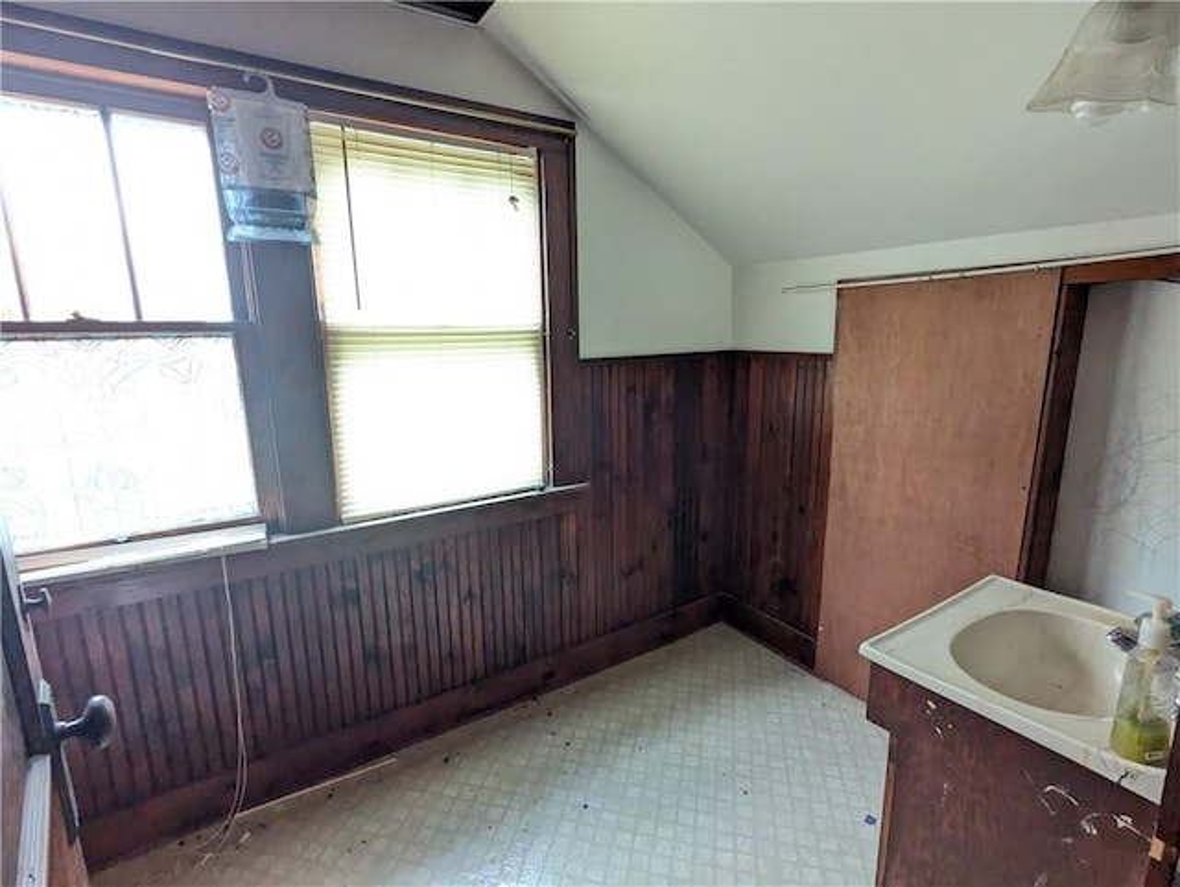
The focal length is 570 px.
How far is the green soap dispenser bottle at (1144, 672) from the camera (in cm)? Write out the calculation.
Endpoints: (1148, 596), (1151, 766)
Actual size ≈ 27.2 cm
Size in the image = √((1151 − 1148)² + (766 − 596)²) = 170 px
Depth = focal length × actual size ÷ size in the image = 570 × 27.2 ÷ 170 = 91.2 cm
